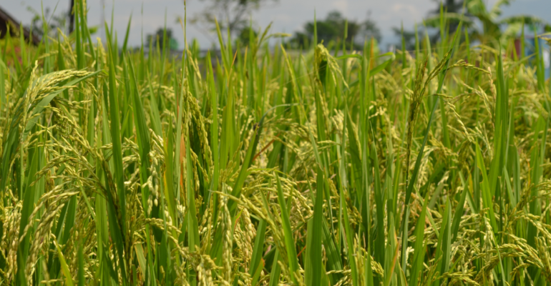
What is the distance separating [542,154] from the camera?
42.3 inches

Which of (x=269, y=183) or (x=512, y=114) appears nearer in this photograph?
(x=269, y=183)

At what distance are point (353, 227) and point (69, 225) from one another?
65 centimetres

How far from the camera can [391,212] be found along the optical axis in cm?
73

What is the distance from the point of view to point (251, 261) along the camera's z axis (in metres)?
0.70

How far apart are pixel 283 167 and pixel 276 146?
0.09 m

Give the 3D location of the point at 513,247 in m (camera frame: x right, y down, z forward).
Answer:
(0.43, 0.19, 0.70)

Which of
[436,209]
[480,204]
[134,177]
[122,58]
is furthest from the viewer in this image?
[122,58]

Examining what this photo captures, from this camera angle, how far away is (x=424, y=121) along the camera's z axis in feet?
4.67

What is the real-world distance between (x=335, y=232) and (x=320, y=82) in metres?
0.44

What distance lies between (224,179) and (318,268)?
22 cm

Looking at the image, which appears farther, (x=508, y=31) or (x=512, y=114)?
(x=508, y=31)

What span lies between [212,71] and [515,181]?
2.70ft

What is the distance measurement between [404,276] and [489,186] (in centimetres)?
38

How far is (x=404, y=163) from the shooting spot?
115 cm

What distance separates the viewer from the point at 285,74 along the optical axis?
8.10ft

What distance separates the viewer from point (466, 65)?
67cm

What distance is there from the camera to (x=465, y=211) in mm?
1136

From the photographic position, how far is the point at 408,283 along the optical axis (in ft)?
2.57

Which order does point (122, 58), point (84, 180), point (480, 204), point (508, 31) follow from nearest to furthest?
point (84, 180)
point (480, 204)
point (122, 58)
point (508, 31)

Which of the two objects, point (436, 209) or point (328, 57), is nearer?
point (328, 57)

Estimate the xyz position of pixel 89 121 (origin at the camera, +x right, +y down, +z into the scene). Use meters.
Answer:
(-0.45, -0.05, 0.93)

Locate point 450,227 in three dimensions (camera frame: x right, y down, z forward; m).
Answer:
(0.34, 0.16, 0.75)
